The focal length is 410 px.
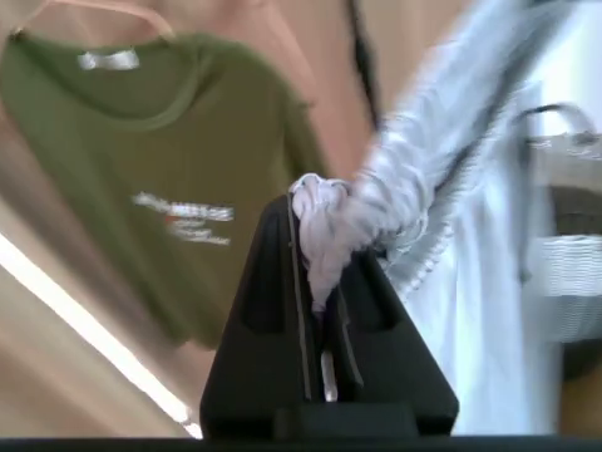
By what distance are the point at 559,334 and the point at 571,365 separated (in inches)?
6.13

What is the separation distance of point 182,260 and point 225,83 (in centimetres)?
31.4

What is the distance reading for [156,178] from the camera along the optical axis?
46.2cm

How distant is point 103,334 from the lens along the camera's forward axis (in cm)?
68.7

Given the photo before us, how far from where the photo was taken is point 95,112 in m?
0.418

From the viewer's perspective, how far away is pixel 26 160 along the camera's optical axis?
536 millimetres

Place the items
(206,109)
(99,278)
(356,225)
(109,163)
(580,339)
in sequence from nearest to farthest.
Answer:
1. (356,225)
2. (206,109)
3. (109,163)
4. (99,278)
5. (580,339)

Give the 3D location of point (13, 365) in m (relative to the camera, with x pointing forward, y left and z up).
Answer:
(0.651, 0.482, -0.235)

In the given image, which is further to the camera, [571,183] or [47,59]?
[571,183]

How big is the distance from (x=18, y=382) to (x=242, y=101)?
25.56 inches

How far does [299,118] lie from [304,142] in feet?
0.070

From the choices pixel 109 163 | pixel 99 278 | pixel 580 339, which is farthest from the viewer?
pixel 580 339

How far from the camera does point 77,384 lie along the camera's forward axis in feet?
2.382

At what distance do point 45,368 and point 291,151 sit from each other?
62.4 cm

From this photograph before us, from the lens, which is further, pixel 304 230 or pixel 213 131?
pixel 213 131

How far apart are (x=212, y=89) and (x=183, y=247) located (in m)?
0.265

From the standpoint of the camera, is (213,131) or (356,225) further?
(213,131)

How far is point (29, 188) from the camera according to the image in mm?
539

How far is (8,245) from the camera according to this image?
53.2 centimetres

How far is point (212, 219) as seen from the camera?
0.480m

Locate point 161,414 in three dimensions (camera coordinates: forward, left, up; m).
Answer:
(0.859, 0.300, -0.404)

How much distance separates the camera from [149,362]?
0.775 m

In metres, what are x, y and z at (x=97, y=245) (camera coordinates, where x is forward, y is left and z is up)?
(0.611, 0.314, -0.029)
